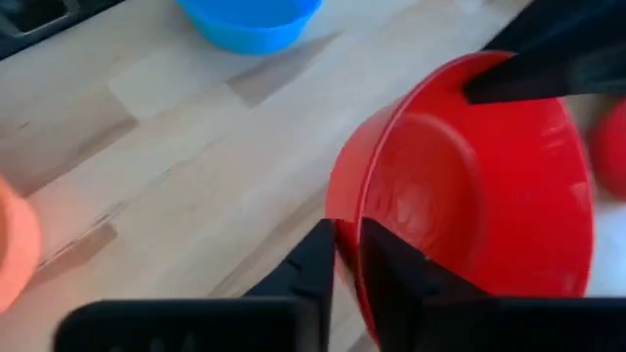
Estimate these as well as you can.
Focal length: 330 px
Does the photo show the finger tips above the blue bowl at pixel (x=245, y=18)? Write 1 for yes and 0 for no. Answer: 0.
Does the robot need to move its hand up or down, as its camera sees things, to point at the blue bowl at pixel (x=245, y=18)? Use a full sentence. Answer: Seen from the hand camera, aiming at the blue bowl at pixel (x=245, y=18) calls for a shift up.
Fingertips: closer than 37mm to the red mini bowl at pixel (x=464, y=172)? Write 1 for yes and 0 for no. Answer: 0
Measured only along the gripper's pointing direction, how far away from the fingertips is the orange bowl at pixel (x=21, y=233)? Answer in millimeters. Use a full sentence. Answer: The gripper's remaining advance to be level with the orange bowl at pixel (x=21, y=233) is 53mm.
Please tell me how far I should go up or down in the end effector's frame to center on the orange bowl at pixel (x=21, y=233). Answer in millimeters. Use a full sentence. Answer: The up/down offset of the orange bowl at pixel (x=21, y=233) from the tool axis, in the end effector's frame, is 30mm down.
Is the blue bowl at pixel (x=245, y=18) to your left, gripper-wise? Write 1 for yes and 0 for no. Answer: 1
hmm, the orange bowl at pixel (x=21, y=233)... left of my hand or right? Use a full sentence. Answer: The side of the gripper that the orange bowl at pixel (x=21, y=233) is on is the left.
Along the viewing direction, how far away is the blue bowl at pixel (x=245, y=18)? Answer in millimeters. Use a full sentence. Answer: The range from the camera to the blue bowl at pixel (x=245, y=18) is 276mm.
